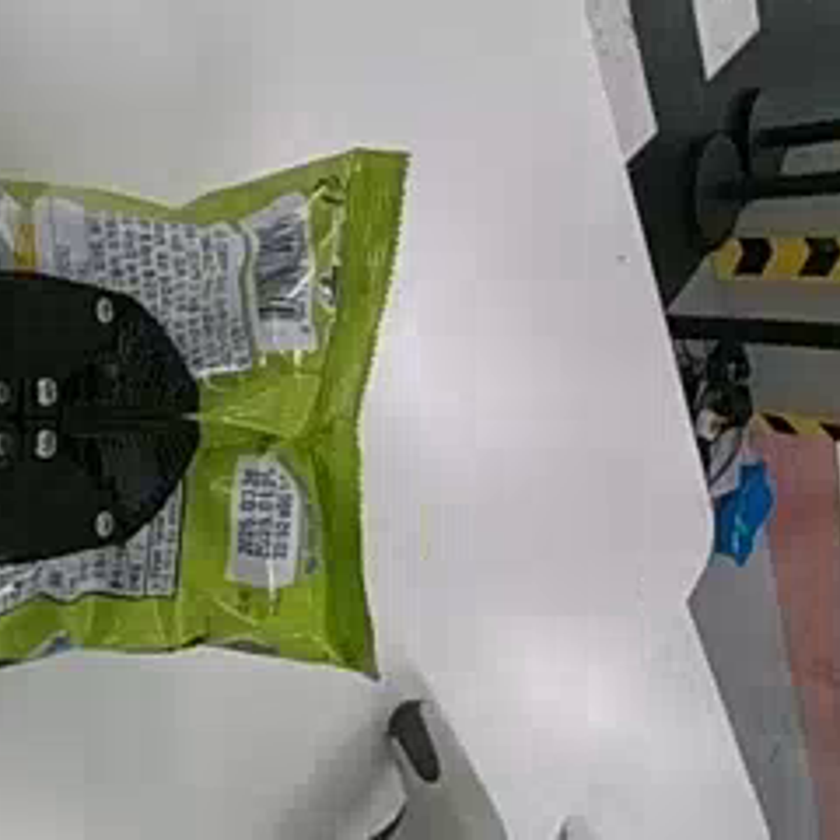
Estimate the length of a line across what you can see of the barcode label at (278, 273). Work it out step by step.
Physical span ~ 2.0 cm
Endpoints: (254, 276), (313, 271)
Span in pixels = sqrt((313 - 254)**2 + (276 - 271)**2) = 59 px
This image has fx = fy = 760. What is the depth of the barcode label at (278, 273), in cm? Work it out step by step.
Distance = focal length * physical span / span in pixels = 760 * 2.0 / 59 = 25.8 cm
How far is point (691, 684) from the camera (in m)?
0.795
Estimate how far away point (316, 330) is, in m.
0.249
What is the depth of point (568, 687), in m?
0.535
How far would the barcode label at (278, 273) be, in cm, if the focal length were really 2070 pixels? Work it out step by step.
Distance = focal length * physical span / span in pixels = 2070 * 2.0 / 59 = 70.2 cm
